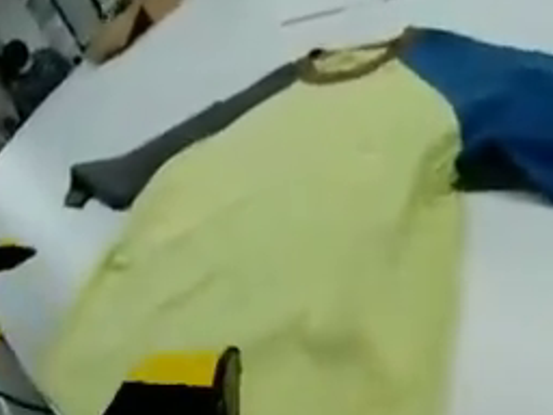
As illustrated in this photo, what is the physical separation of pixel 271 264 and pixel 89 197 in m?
0.394

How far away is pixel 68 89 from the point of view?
1527 millimetres

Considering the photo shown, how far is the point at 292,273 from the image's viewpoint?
28.7 centimetres

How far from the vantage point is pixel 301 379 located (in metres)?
0.234

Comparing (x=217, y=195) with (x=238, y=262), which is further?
(x=217, y=195)

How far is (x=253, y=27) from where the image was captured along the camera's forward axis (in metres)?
0.724

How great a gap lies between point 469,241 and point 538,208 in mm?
41

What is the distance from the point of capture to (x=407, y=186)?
0.273 meters

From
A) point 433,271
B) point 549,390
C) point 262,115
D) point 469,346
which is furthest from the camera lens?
point 262,115

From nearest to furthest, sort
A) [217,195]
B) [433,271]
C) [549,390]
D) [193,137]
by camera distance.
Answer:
[549,390] < [433,271] < [217,195] < [193,137]

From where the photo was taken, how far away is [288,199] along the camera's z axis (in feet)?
1.114

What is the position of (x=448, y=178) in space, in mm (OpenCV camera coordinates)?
(100, -16, 253)

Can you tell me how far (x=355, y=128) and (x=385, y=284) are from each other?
150 mm

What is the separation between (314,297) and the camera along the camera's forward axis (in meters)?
0.265

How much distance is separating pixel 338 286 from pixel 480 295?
0.084 m

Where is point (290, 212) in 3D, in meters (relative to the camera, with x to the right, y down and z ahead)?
(0.010, 0.004, 0.329)

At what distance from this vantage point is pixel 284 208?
33.6 centimetres

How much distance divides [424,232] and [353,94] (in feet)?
0.599

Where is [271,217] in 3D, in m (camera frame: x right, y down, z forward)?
(-0.004, 0.007, 0.338)

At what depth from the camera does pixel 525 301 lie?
187 mm

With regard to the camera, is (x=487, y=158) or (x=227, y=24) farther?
(x=227, y=24)

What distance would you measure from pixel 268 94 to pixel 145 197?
0.170m

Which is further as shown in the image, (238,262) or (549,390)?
(238,262)
